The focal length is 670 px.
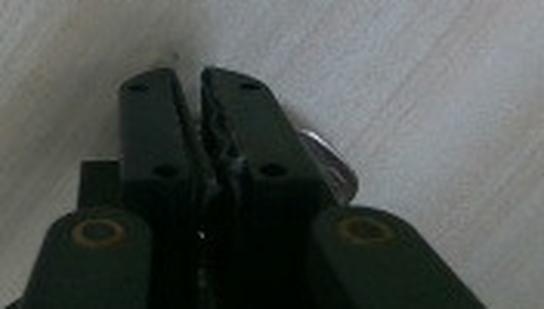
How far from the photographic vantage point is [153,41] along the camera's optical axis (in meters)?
0.106

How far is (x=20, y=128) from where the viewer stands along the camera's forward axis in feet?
0.347

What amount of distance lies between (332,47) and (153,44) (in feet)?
0.100

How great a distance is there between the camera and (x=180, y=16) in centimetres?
10.6

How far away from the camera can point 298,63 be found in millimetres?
115

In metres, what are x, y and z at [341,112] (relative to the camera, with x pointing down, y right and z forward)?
(-0.008, 0.011, 0.121)

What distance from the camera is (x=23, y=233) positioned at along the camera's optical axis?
4.48 inches

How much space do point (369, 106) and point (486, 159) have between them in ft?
0.086

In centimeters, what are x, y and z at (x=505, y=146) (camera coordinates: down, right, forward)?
(-0.2, 4.1, 13.4)

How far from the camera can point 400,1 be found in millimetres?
116

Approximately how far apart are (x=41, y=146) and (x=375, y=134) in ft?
0.192

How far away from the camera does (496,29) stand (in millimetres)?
123

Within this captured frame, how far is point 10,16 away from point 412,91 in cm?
7.0

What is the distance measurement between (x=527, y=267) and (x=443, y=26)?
0.055 m

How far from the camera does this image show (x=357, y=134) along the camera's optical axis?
12.4 centimetres

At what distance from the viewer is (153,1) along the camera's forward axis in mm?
103

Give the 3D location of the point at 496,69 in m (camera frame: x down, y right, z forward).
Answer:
(-0.015, 0.038, 0.126)
